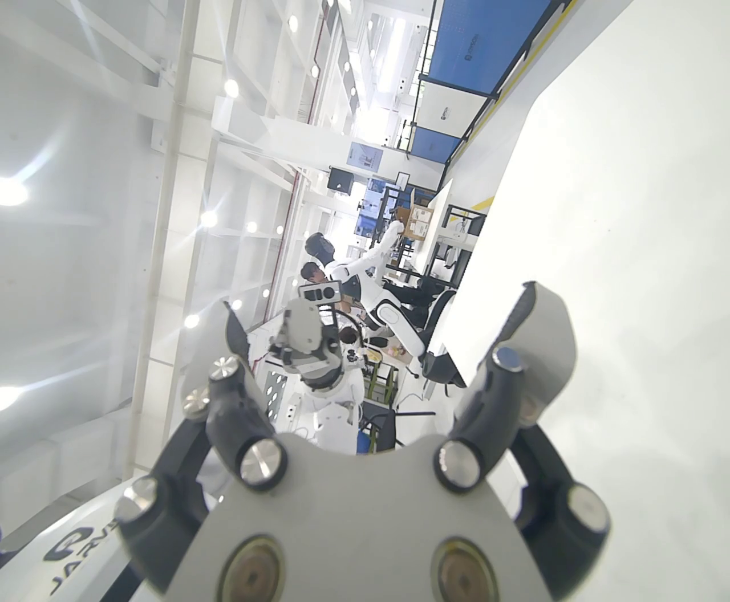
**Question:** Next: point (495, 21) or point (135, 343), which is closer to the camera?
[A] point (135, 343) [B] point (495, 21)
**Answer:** [B] point (495, 21)

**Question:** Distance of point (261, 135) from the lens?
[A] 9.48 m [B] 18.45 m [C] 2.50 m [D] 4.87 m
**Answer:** [D] 4.87 m

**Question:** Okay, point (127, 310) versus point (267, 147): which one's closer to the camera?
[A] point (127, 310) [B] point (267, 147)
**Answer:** [A] point (127, 310)

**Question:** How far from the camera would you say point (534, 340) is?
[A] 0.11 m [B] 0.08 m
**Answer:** [B] 0.08 m

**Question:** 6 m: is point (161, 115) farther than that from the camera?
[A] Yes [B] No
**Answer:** [B] No

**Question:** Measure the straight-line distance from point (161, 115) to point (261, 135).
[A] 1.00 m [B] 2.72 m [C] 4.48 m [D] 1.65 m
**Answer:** [D] 1.65 m

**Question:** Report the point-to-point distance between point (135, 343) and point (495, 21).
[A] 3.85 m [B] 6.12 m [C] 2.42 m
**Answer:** [B] 6.12 m

